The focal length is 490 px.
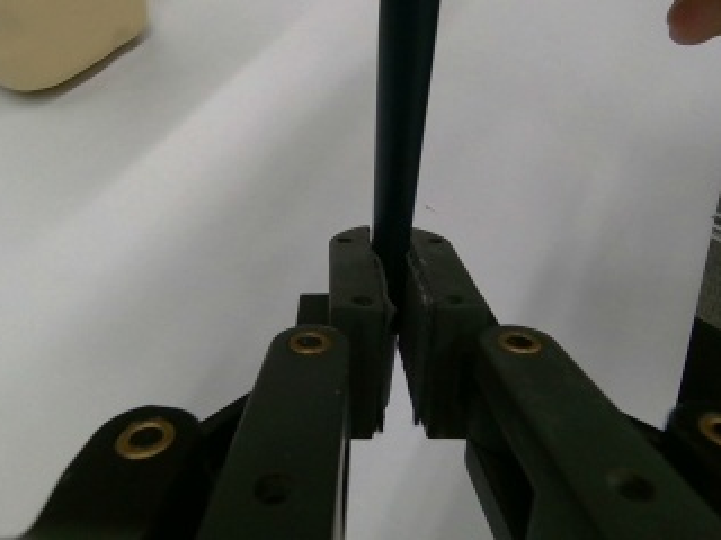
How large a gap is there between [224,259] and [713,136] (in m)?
0.28

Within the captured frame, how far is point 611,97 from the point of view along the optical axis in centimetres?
28.3

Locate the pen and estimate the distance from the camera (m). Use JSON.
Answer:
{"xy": [402, 124], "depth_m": 0.083}

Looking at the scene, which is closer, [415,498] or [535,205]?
[415,498]

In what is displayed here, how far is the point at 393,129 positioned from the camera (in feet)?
0.28

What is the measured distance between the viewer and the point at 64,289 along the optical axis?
0.583 ft

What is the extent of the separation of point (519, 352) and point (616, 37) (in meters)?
0.33

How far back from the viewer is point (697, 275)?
0.22 metres

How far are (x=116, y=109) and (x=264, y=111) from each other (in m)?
0.07

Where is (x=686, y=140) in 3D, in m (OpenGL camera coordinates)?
(0.181, 0.072, -0.272)

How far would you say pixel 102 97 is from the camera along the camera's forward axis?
228 millimetres

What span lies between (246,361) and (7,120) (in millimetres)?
158

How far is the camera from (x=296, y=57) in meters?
0.26

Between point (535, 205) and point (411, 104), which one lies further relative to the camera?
point (535, 205)

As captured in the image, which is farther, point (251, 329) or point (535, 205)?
point (535, 205)

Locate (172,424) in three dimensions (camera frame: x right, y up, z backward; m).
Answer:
(-0.024, -0.020, -0.061)

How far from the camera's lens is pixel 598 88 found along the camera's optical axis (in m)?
0.28

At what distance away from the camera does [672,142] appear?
0.886ft
